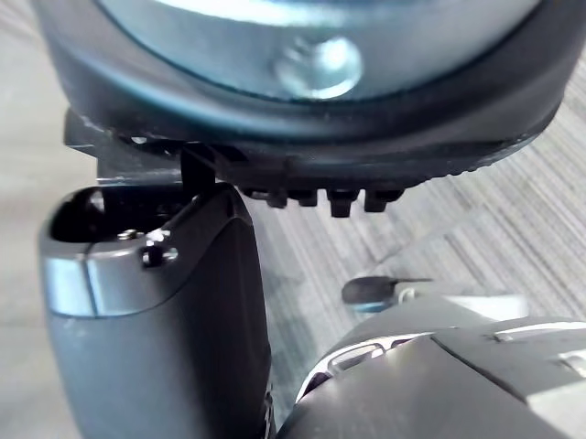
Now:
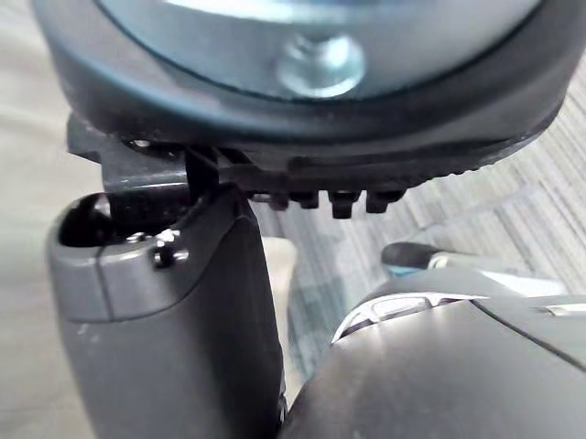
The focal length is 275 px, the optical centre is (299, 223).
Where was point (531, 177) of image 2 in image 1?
[475, 201]
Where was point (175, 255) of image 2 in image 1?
moved
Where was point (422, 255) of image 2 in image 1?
[381, 289]
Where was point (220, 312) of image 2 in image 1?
on the gripper
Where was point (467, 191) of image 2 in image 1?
[417, 219]
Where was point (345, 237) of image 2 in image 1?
[306, 278]
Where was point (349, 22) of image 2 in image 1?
moved
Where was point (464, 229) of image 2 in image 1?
[418, 258]
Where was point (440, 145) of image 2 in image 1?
on the gripper
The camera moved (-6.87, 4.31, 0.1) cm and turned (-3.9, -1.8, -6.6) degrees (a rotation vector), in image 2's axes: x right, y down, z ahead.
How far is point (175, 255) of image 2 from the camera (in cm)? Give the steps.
In image 1: it moved, so can't triangulate
Depth ≈ 4.8 cm
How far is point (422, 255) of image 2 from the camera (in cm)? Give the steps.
In image 1: (381, 289)
Lens distortion: small
With the camera's turn undone = (381, 289) rotated by (3.9, 1.8, 6.6) degrees = (382, 279)
Disparity in x = 382 − 422 = -40 px
Pixels from centre = 382 − 299 = 83 px
Depth = (focal length × move right − pixels from centre × move ahead) ÷ disparity = (275 × (-6.87) − 83 × 0.1) ÷ (-40) = (-1889.25 − 8.3) ÷ (-40) = -1897.55 ÷ (-40) = 47.4 cm
